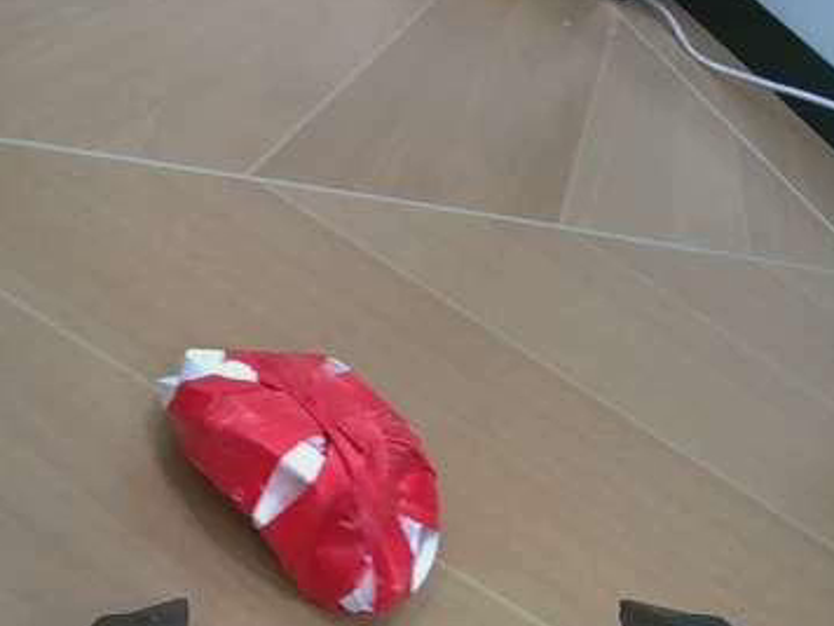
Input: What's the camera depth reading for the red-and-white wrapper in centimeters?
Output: 23.6 cm.
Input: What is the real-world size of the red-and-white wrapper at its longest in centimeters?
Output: 8.6 cm.
